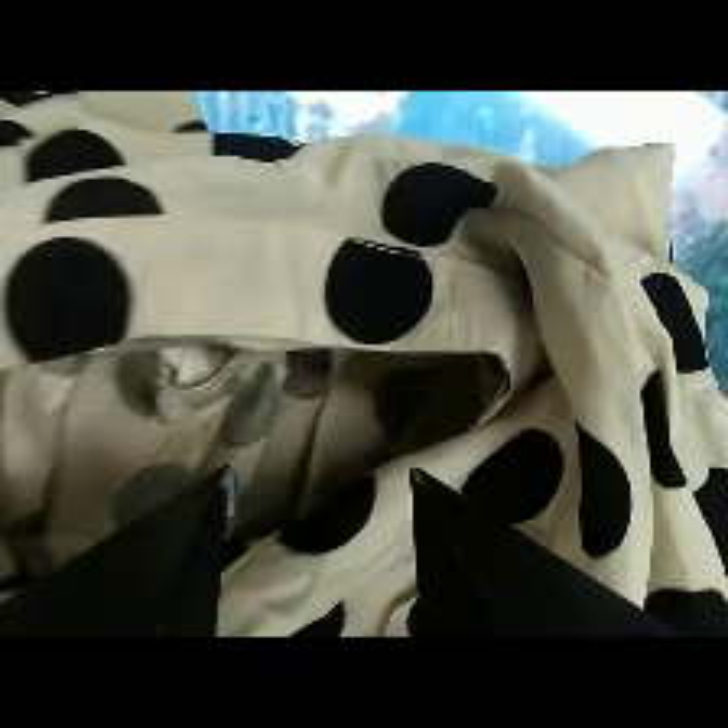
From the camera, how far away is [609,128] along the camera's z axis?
0.235m

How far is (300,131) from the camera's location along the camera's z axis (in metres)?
0.226

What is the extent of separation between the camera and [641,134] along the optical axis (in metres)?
0.236

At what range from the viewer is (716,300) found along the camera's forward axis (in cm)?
24.8

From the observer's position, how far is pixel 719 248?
245 millimetres

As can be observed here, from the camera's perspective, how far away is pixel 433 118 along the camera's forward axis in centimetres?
23.0
